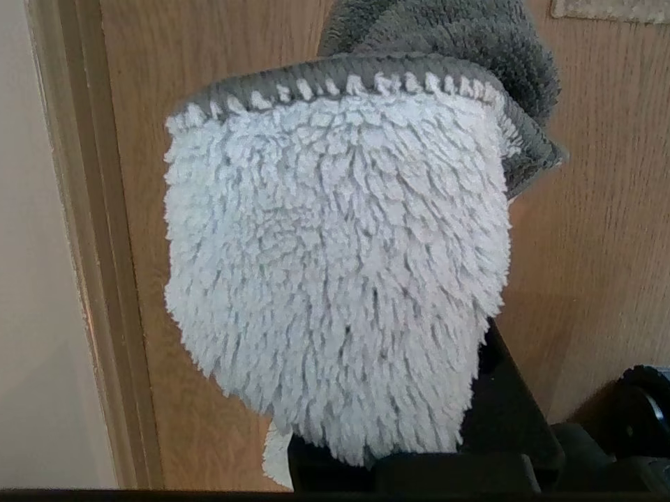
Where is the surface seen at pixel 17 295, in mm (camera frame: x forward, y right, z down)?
(370, -249, 36)

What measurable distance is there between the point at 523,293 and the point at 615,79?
0.231 meters

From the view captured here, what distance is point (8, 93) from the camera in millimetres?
343

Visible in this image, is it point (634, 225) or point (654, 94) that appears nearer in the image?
point (654, 94)

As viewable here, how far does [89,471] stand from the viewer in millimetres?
490

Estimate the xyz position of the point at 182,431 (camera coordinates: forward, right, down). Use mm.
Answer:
(603, -199, 237)

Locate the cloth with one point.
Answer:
(340, 279)

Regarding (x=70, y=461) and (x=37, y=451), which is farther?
(x=70, y=461)

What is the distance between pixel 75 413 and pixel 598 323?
564 mm

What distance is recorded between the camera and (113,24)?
1.377ft

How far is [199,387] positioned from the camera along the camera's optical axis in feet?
1.877

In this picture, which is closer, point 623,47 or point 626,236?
point 623,47

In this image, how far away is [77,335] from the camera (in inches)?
17.70

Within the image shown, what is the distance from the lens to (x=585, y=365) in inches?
20.63

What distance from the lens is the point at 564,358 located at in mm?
522

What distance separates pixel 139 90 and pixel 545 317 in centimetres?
48.4

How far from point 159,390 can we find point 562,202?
1.703 feet

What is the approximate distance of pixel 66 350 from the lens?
43.6 cm
